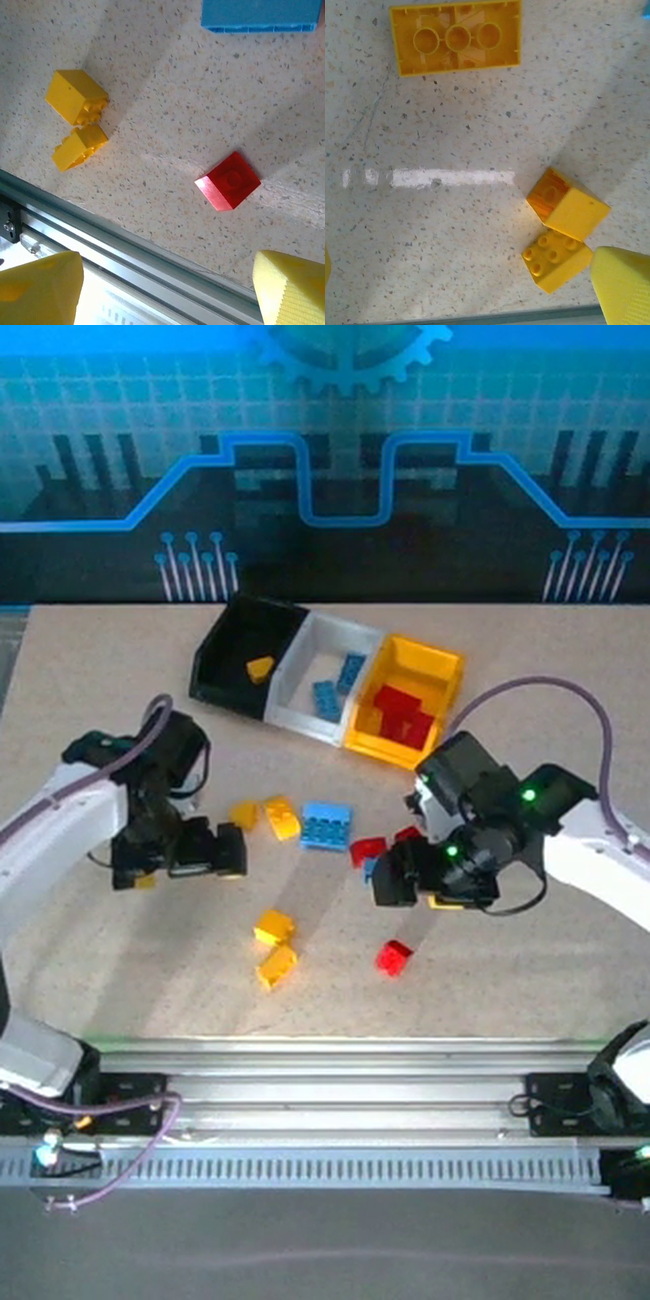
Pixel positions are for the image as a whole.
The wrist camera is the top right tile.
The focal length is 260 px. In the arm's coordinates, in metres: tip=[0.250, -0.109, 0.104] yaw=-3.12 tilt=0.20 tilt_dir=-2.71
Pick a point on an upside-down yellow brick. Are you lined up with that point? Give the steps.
Upside-down yellow brick: at (456, 46)
Going straight down, the gripper lands at: (435, 160)
Offset right in the image: about 0.012 m
Offset up in the image: about 0.070 m
Image right, in the arm's axes = (cos(yaw), sin(yaw)) = (cos(-3.12), sin(-3.12)) = (-1.000, -0.022)
Image up, in the arm's axes = (-sin(yaw), cos(yaw)) = (0.022, -1.000)
Move = offset right * image right + offset up * image up = 0.012 * (-1.000, -0.022) + 0.070 * (0.022, -1.000) = (-0.010, -0.070) m
Goal = tip + move = (0.250, -0.109) + (-0.010, -0.070) = (0.240, -0.179) m
Distance to move = sqrt((-0.010)^2 + (-0.070)^2) = 0.071 m
Lined up (within 0.02 m)? 0.071 >= 0.02, so no
